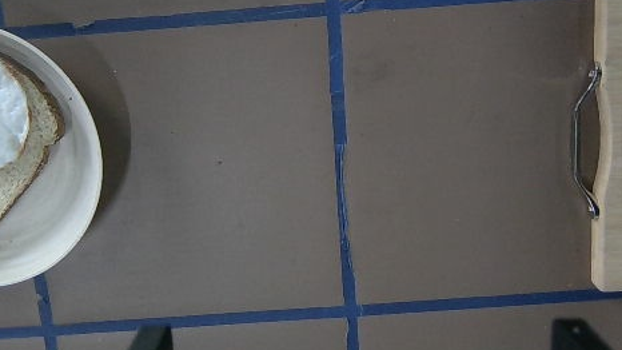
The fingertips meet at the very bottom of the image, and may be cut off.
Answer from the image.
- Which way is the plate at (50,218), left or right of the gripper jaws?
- From what I can see, left.
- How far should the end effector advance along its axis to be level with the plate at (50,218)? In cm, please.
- Looks like 31.0 cm.
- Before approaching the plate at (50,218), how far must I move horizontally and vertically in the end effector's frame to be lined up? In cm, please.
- Shift 21.4 cm to the left and 5.8 cm down.
